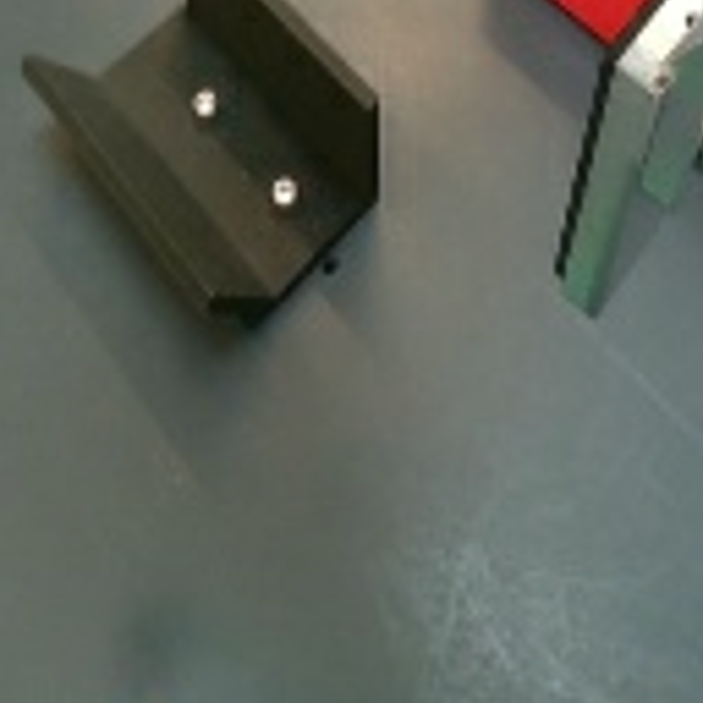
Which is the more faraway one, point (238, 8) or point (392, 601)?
point (238, 8)
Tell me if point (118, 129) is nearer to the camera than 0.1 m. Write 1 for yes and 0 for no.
0
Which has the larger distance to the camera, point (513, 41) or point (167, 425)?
point (513, 41)
